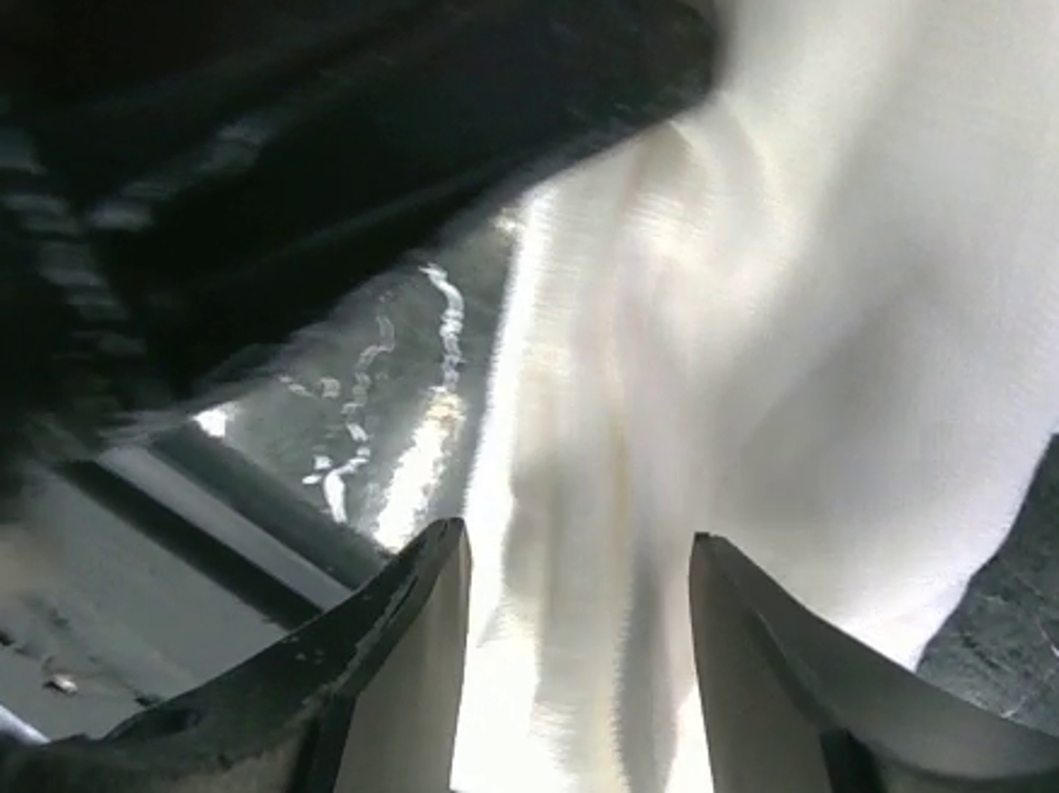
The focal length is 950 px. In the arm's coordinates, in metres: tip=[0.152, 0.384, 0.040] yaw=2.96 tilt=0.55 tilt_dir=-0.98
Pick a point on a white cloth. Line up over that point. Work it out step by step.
White cloth: at (806, 317)
Spot straight below the gripper: (572, 552)
Gap right in the image ≈ 0.030 m
Gap up in the image ≈ 0.038 m
Image right, in the arm's axes = (cos(yaw), sin(yaw)) = (cos(2.96), sin(2.96)) = (-0.984, 0.181)
Image up, in the arm's axes = (-sin(yaw), cos(yaw)) = (-0.181, -0.984)
Move = gap right × image right + gap up × image up = 0.030 × (-0.984, 0.181) + 0.038 × (-0.181, -0.984) = (-0.036, -0.032) m
Target = tip + move = (0.152, 0.384) + (-0.036, -0.032) = (0.116, 0.352) m
Distance to move = √((-0.036)² + (-0.032)²) = 0.048 m
Already lined up (within 0.02 m)? 0.048 ≥ 0.02, so no
